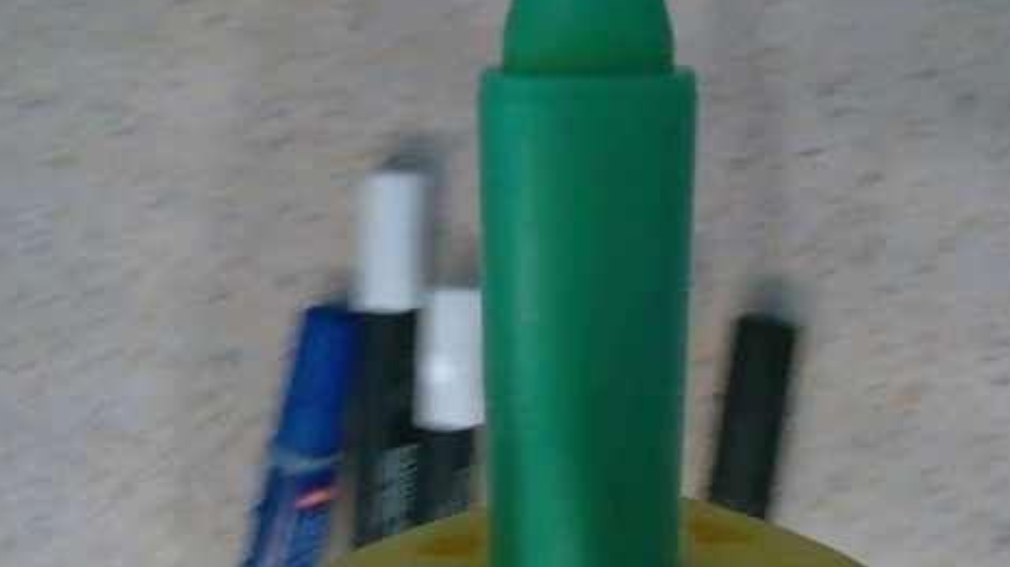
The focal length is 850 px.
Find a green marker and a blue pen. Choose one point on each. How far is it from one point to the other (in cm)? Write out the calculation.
Green marker: at (585, 103), depth ≈ 5.9 cm
Blue pen: at (285, 552), depth ≈ 19.8 cm
Difference across the image ≈ 10.9 cm
Depth difference = 19.8 - 5.9 = 13.9 cm
Total distance = √(difference across the image² + depth difference²) = √(10.9² + 13.9²) = 17.7 cm
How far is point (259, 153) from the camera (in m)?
0.214
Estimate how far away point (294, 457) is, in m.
0.195
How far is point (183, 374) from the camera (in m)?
0.222
